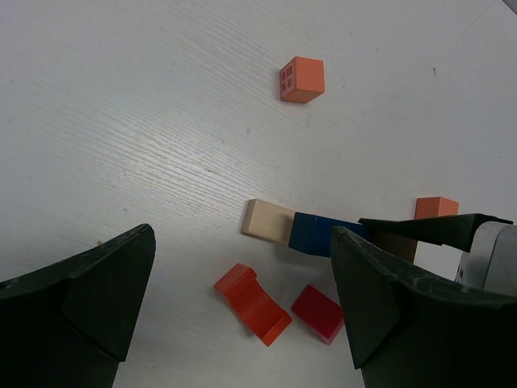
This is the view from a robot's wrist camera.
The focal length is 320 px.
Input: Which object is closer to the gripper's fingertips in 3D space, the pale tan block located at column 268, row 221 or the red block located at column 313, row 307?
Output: the pale tan block
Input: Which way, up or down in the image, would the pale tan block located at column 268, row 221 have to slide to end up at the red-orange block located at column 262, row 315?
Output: down
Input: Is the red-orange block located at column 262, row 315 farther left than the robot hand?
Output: no
